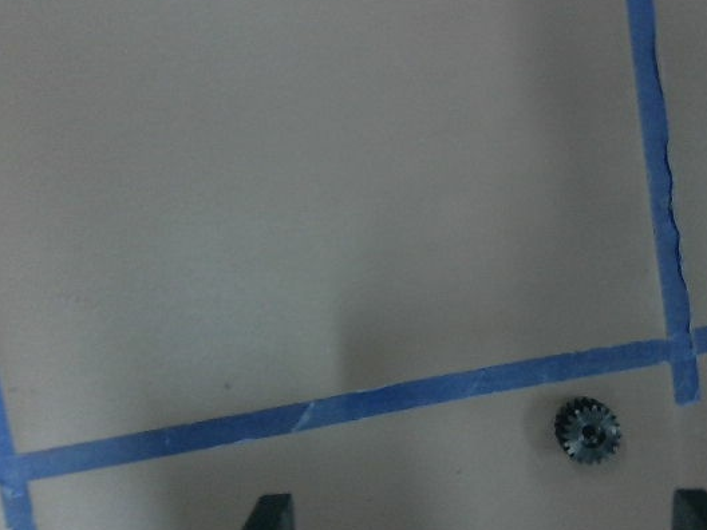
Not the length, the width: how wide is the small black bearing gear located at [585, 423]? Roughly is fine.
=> 2 cm
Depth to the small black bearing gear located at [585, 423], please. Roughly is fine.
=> 22 cm
